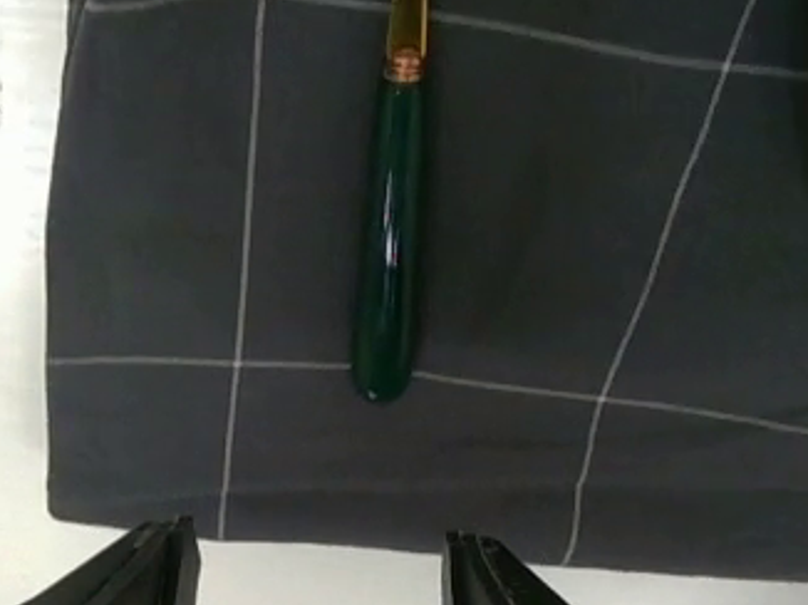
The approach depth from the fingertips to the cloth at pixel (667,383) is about 90 millimetres.
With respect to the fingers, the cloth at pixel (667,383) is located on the right.
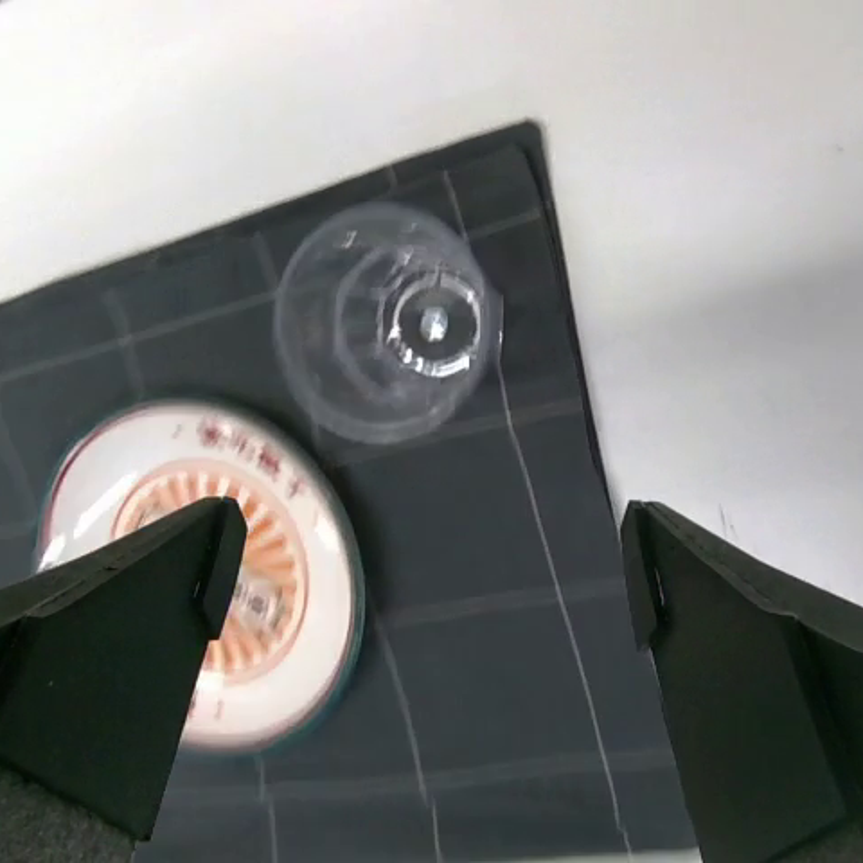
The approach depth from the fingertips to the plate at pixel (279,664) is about 66 millimetres.
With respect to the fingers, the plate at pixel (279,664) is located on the left.
